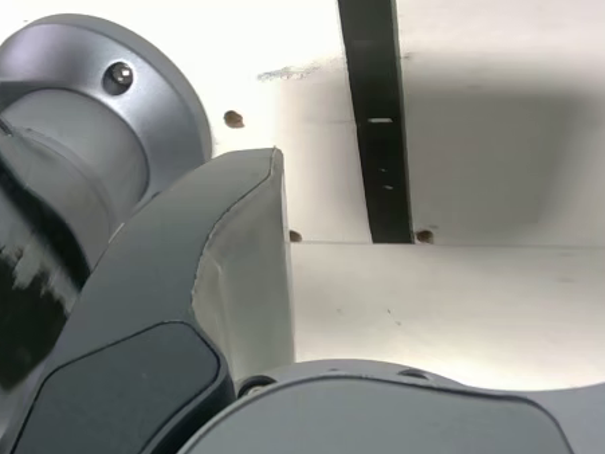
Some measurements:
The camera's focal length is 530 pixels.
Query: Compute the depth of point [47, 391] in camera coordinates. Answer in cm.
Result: 6.7 cm.
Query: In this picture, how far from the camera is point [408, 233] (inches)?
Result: 9.8 in.
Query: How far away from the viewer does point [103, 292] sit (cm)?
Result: 8.0 cm.
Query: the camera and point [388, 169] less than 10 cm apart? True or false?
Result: False.
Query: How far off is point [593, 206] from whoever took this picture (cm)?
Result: 22.1 cm.
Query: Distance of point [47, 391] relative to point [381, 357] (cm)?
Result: 27.2 cm.
